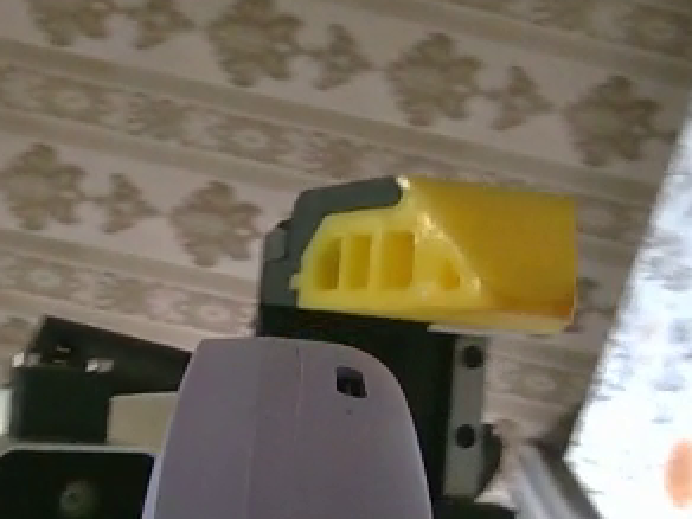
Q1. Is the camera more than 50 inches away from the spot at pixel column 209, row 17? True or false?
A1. false

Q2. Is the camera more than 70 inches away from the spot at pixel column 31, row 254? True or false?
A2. false

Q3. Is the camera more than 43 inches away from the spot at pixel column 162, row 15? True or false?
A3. false

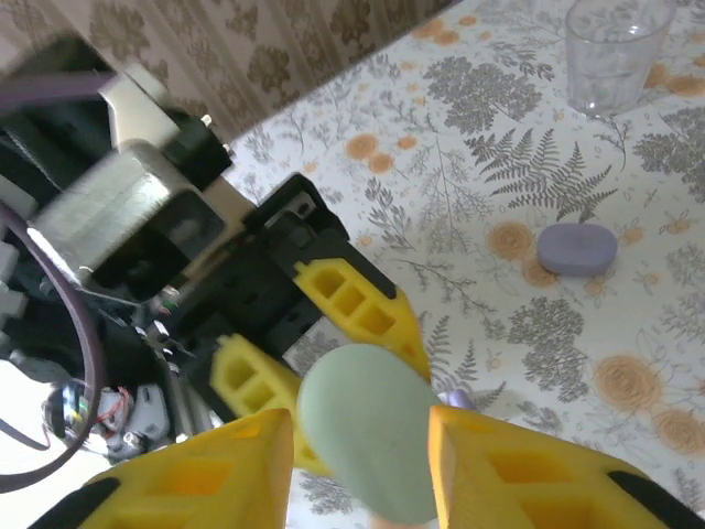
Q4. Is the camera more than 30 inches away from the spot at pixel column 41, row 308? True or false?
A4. false

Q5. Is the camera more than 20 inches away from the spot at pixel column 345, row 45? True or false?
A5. true

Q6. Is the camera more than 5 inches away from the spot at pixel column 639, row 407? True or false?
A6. true

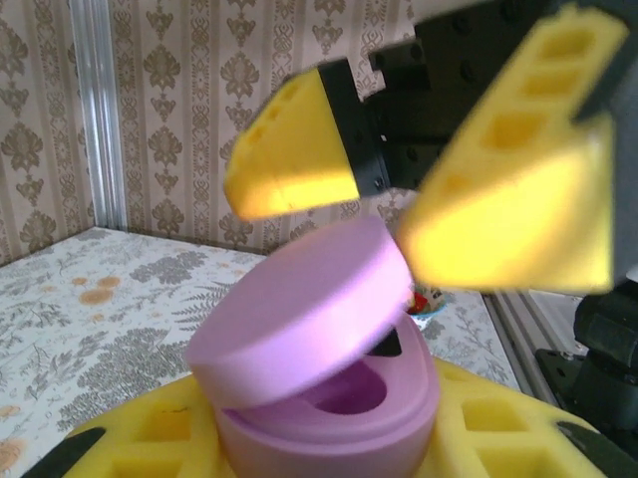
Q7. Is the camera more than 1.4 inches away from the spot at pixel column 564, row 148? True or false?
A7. true

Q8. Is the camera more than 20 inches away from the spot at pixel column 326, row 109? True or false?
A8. false

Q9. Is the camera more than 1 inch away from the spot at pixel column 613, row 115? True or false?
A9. true

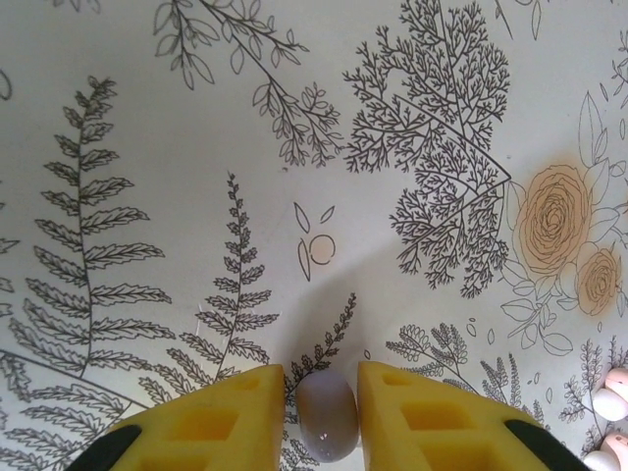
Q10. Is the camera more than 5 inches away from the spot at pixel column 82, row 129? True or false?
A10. false

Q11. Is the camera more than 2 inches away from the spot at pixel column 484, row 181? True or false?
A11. true

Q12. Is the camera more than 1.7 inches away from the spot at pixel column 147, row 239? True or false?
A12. true

